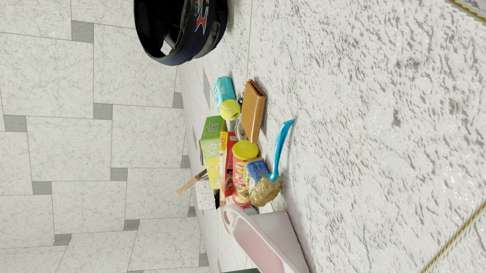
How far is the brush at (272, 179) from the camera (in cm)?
75.5
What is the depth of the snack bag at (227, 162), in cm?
108.2
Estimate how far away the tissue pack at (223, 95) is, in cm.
116.3
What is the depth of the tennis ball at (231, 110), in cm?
106.8
